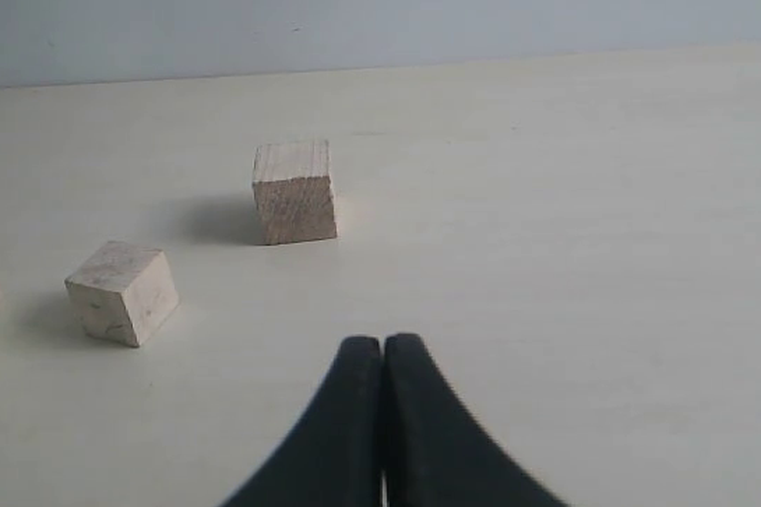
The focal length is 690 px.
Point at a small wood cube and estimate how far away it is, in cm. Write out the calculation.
Location: (122, 292)
Edge pixels: (85, 329), (164, 256)
Size in pixels = sqrt((164 - 85)^2 + (329 - 256)^2) = 108 px
Actual size ≈ 6.1 cm
Distance = focal length * actual size / size in pixels = 690 * 6.1 / 108 = 39.0 cm
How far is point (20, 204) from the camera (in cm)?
52.6
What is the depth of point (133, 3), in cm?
67.5
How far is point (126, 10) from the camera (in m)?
0.679
